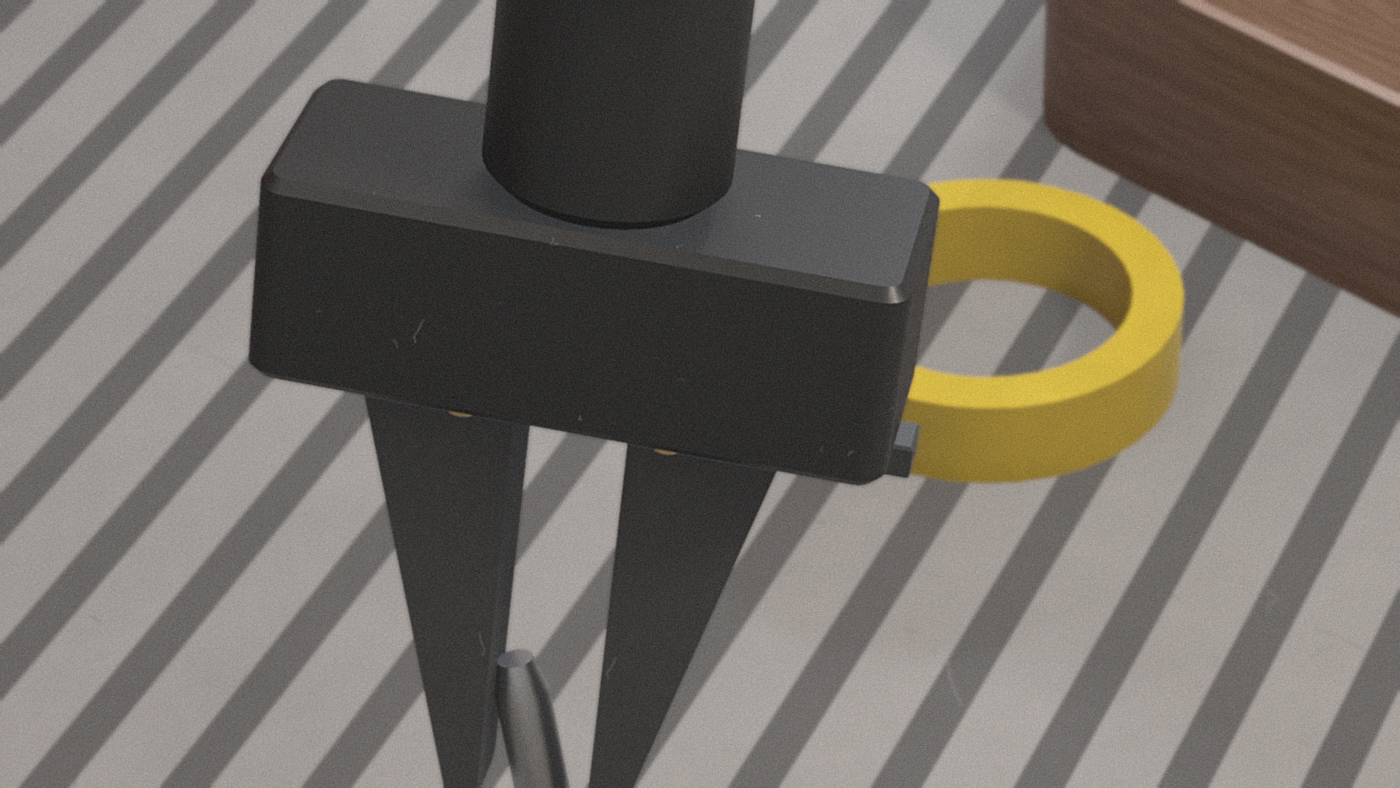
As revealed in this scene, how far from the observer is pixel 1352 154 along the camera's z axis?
119.8 centimetres

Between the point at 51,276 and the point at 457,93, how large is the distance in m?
0.137

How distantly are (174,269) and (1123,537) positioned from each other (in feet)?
0.910

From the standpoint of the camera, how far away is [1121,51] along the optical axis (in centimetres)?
124.6

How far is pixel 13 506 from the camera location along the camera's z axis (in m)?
1.163

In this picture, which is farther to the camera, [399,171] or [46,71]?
[46,71]

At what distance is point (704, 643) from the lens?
1.113m

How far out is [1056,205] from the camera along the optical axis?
3.993ft

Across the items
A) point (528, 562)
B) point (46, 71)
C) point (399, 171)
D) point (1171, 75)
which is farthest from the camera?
point (46, 71)

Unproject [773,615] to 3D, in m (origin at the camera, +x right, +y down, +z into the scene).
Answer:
(0.018, 0.054, 1.121)

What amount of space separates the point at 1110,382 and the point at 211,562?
0.230 meters

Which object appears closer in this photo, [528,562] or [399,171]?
[399,171]

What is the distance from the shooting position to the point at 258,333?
0.740 m

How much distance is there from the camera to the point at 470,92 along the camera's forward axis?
1312mm

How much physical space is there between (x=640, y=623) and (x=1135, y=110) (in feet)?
1.691

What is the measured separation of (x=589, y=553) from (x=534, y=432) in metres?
0.052

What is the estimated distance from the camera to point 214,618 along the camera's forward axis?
1.125 meters

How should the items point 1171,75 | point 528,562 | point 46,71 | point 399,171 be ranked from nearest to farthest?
point 399,171 < point 528,562 < point 1171,75 < point 46,71

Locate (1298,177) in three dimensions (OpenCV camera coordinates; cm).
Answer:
(15.9, -5.7, 121.7)

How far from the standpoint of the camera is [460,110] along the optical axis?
0.755m

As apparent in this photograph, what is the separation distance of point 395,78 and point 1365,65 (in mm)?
278

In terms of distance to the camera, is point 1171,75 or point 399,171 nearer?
point 399,171

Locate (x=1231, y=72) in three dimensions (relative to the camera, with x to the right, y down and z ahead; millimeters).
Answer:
(141, -85, 1218)
